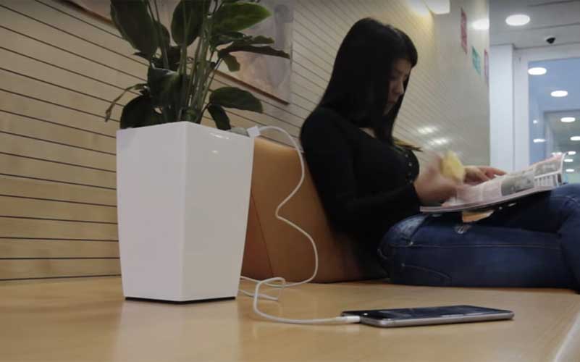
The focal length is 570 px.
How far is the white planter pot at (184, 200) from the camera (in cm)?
95.2
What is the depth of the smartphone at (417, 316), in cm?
78.2
